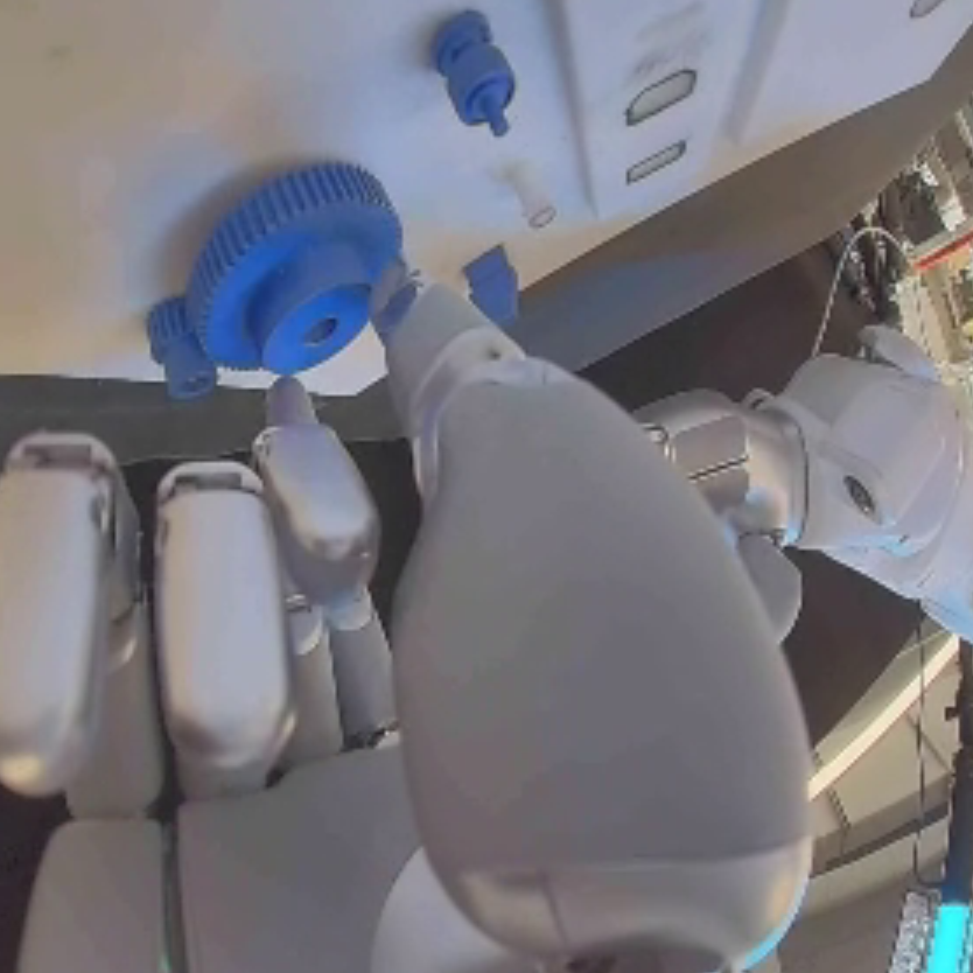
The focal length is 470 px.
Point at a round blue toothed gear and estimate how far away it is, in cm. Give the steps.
Pixel: (281, 281)
Edges: (205, 345), (387, 197)
Size in pixels = √((387 - 205)² + (345 - 197)²) = 235 px
True size ≈ 5.8 cm
Distance from the camera = focal length × true size / size in pixels = 470 × 5.8 / 235 = 11.6 cm
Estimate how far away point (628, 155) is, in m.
0.139
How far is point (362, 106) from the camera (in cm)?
9.6
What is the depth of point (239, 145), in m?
0.090
